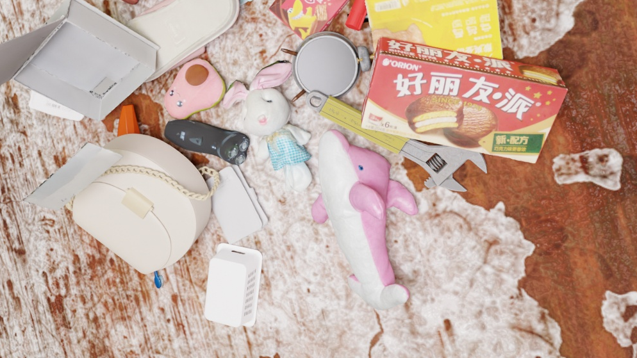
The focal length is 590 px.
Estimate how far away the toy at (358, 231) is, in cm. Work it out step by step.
Endpoints: (328, 131), (401, 304)
Actual size ≈ 27.2 cm
Size in the image = √((401 − 328)² + (304 − 131)²) = 188 px
Depth = focal length × actual size ÷ size in the image = 590 × 27.2 ÷ 188 = 85.4 cm
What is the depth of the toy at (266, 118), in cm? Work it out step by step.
Endpoints: (265, 66), (299, 191)
Actual size ≈ 19.5 cm
Size in the image = √((299 − 265)² + (191 − 66)²) = 130 px
Depth = focal length × actual size ÷ size in the image = 590 × 19.5 ÷ 130 = 88.5 cm
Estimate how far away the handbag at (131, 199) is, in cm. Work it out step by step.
Endpoints: (104, 146), (207, 223)
Actual size ≈ 20.8 cm
Size in the image = √((207 − 104)² + (223 − 146)²) = 129 px
Depth = focal length × actual size ÷ size in the image = 590 × 20.8 ÷ 129 = 95.1 cm
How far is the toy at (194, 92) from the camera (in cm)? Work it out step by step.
Endpoints: (163, 106), (221, 77)
Actual size ≈ 10.6 cm
Size in the image = √((221 − 163)² + (106 − 77)²) = 65 px
Depth = focal length × actual size ÷ size in the image = 590 × 10.6 ÷ 65 = 96.2 cm
